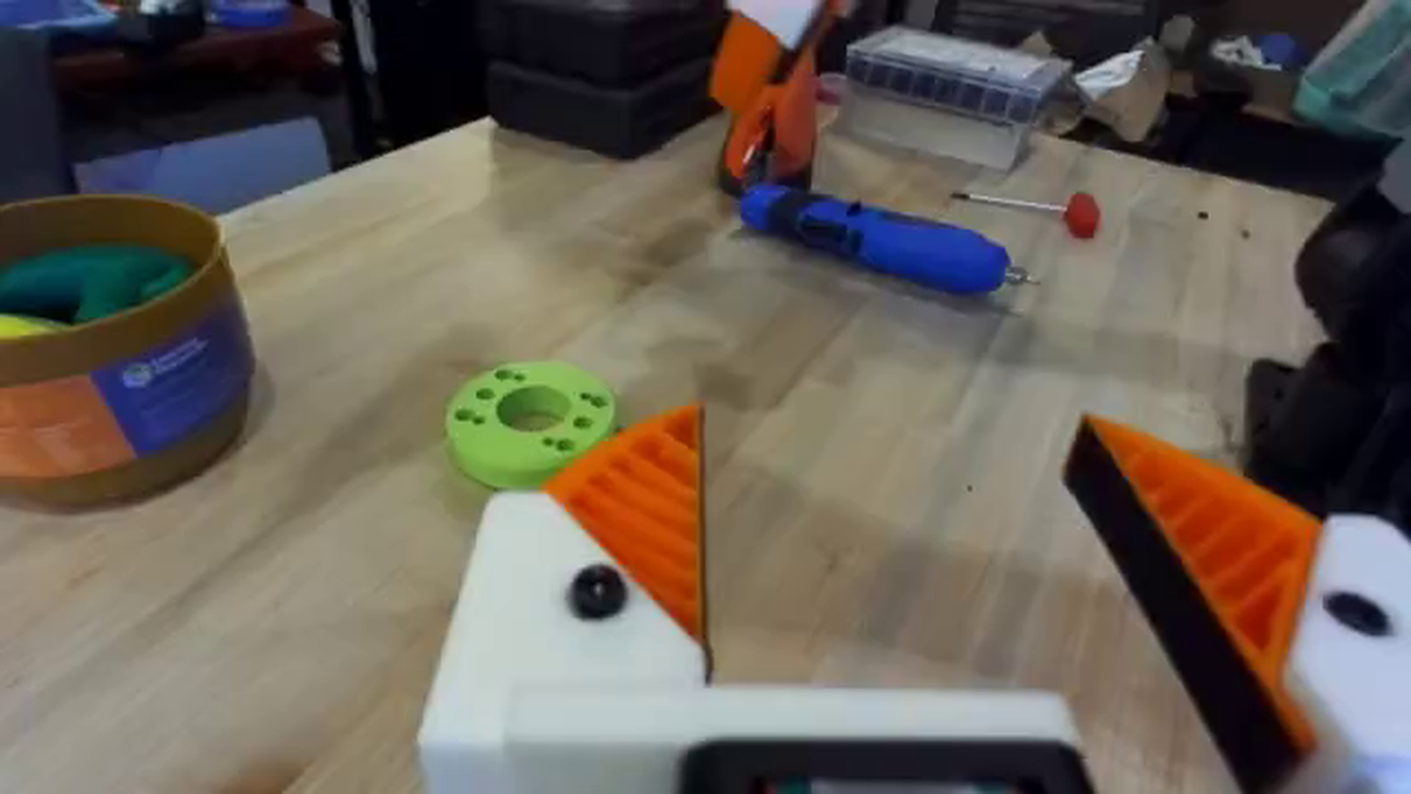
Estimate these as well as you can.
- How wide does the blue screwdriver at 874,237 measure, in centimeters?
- 4cm
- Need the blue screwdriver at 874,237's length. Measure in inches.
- 8in
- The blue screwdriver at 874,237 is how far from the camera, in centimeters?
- 58cm
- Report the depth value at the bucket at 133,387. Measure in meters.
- 0.34m
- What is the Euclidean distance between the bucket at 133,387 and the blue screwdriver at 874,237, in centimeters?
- 45cm
